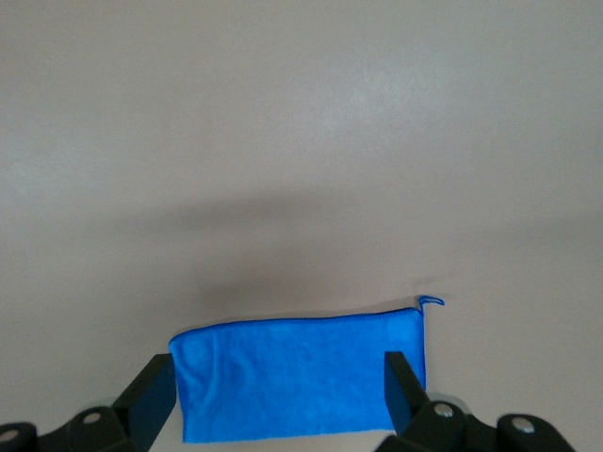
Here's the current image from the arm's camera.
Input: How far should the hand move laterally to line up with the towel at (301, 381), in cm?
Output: right: 1.1 cm
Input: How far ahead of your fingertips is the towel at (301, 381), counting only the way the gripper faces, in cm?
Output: about 24.6 cm
